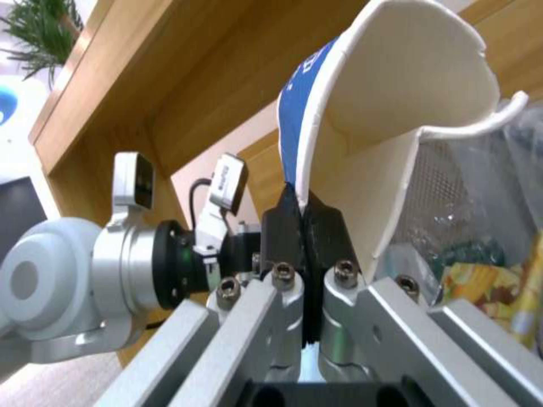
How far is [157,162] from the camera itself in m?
1.031

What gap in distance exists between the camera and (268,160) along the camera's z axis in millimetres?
425

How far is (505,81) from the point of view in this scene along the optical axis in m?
0.297
